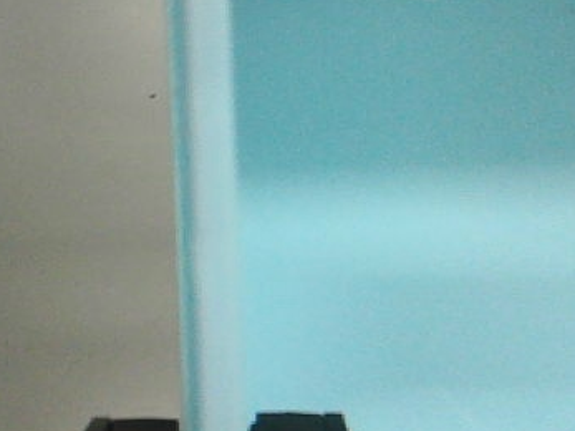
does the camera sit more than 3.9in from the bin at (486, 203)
yes
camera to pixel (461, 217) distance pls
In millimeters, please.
226mm
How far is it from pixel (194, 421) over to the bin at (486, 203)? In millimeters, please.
151mm
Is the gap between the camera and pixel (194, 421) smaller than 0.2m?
yes
